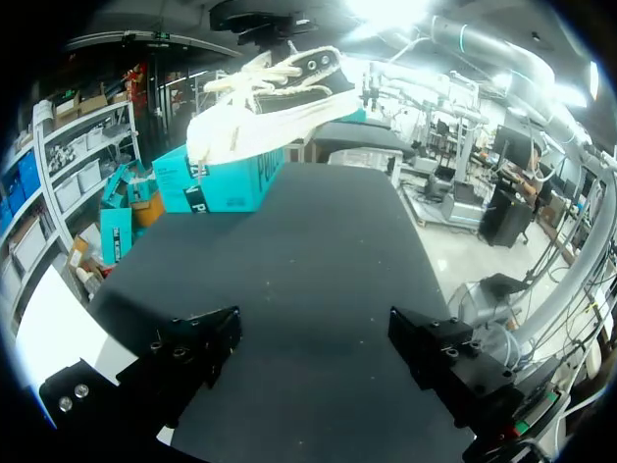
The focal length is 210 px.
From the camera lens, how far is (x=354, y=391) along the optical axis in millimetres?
181

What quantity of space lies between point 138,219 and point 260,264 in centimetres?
156.3

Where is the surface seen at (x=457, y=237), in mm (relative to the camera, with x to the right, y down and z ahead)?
(1426, 50, 1618)

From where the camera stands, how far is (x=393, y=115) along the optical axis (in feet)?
14.002

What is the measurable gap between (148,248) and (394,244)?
54.7 centimetres

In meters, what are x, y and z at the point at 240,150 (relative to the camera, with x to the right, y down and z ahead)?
(-0.057, -0.068, 0.158)

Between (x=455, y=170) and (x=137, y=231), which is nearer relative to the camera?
(x=137, y=231)

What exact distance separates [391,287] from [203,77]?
4464 millimetres

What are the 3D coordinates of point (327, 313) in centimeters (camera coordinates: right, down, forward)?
(2.6, 11.4, 27.3)

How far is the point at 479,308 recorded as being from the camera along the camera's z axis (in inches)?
26.41

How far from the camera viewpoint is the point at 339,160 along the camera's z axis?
4.432 ft

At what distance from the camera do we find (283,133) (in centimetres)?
17.0

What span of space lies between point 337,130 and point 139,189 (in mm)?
1640

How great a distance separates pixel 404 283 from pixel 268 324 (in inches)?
8.86

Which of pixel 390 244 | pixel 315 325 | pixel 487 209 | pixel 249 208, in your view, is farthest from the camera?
pixel 487 209

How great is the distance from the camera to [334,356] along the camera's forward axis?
8.67 inches

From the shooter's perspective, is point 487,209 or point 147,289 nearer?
point 147,289

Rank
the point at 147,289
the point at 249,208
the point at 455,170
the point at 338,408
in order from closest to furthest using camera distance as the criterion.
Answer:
the point at 338,408 → the point at 147,289 → the point at 249,208 → the point at 455,170

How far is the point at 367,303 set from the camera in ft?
0.935

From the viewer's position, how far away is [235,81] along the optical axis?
0.488 ft

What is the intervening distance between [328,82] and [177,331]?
232mm

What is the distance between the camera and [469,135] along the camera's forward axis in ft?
4.543

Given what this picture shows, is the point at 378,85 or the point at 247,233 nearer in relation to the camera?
the point at 247,233
